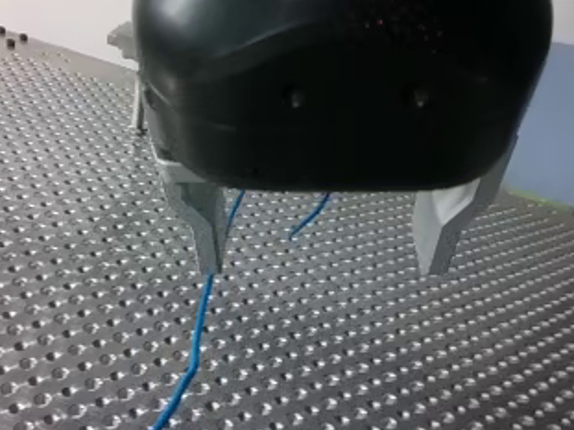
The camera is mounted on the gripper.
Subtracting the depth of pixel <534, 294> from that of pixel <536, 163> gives 11.6 inches.
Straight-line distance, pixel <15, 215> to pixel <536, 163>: 27.4 inches.
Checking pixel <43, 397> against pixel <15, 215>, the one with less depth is pixel <43, 397>.
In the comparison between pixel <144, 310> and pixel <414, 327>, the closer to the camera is pixel <144, 310>.
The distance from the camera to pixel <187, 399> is 13.2 inches.
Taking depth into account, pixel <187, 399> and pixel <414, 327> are 7.8 inches apart.
